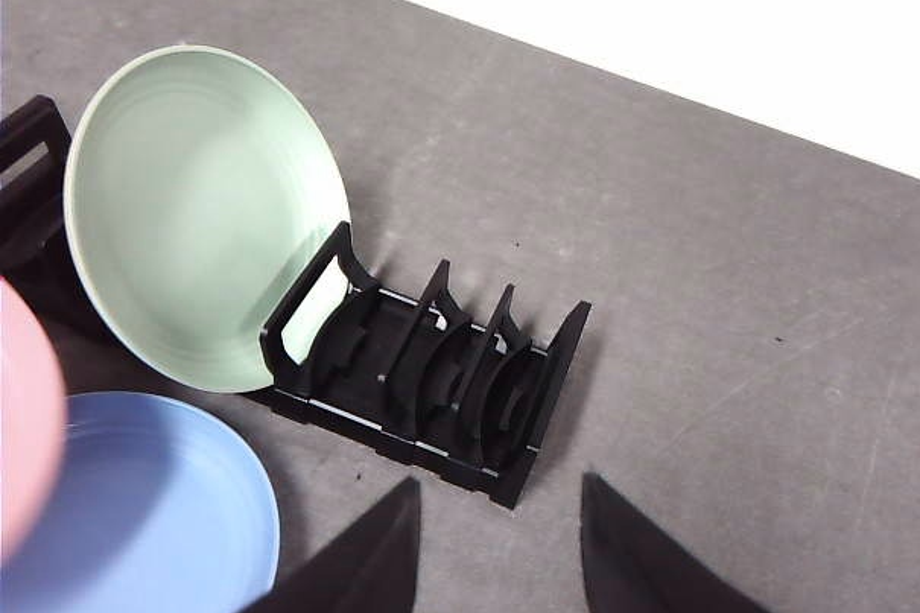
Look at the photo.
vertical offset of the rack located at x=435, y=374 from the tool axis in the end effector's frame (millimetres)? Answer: 123 down
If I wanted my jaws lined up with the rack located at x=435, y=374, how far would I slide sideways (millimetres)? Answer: 43 to the left
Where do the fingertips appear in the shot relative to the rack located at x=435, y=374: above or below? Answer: below
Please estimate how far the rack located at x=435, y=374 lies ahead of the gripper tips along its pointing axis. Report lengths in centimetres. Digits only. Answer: 32.0
